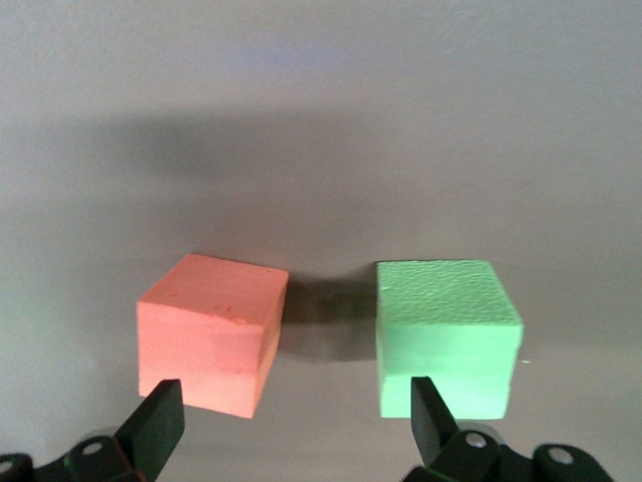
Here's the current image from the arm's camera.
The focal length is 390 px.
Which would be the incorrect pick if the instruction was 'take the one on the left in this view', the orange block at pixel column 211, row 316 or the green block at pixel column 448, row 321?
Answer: the green block
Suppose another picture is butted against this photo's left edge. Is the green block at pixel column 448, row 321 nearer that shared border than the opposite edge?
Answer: no
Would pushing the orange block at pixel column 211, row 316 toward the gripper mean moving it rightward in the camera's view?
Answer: yes
